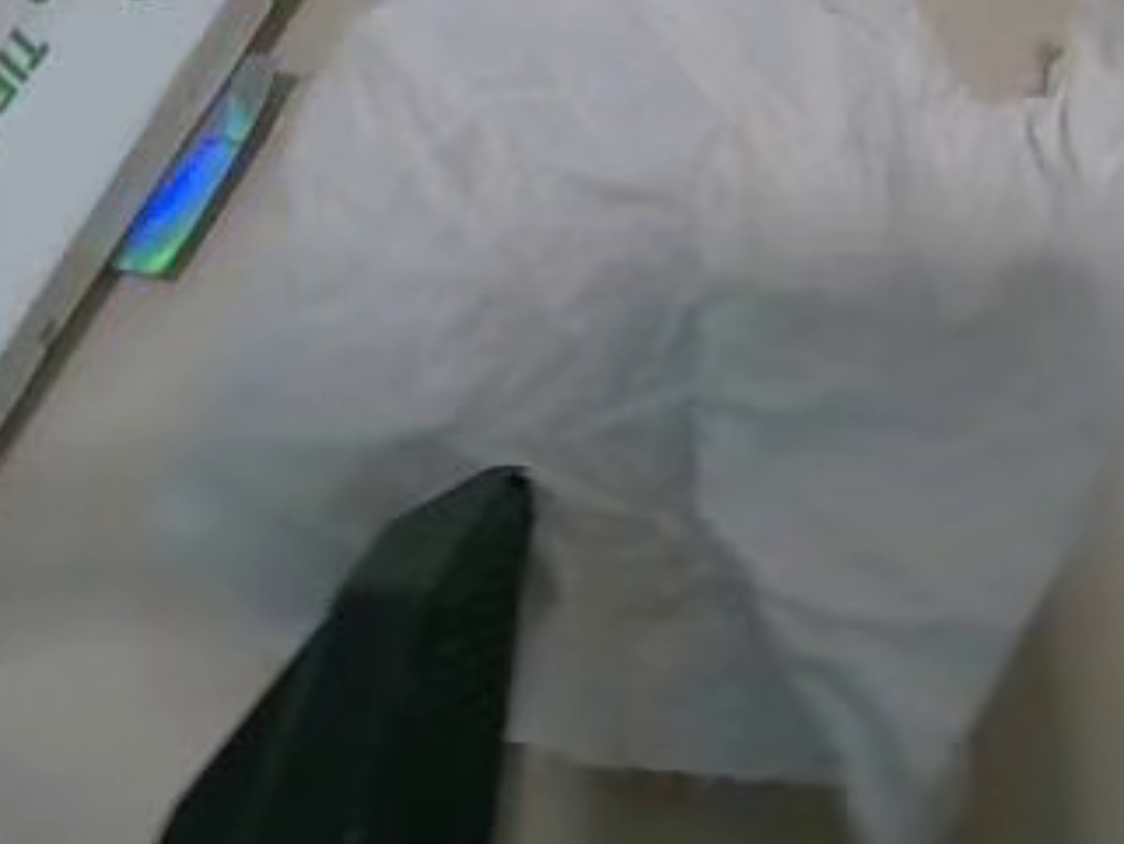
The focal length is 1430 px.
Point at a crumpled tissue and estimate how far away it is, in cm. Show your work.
Position in the image: (705, 390)
Endpoints: (293, 137), (1085, 516)
Span in pixels = √((1085 - 293)² + (516 - 137)²) = 878 px
Actual span ≈ 6.9 cm
Depth = focal length × actual span / span in pixels = 1430 × 6.9 / 878 = 11.2 cm
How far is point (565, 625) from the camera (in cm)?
10.3
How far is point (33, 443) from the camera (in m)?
0.11
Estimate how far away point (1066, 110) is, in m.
0.12
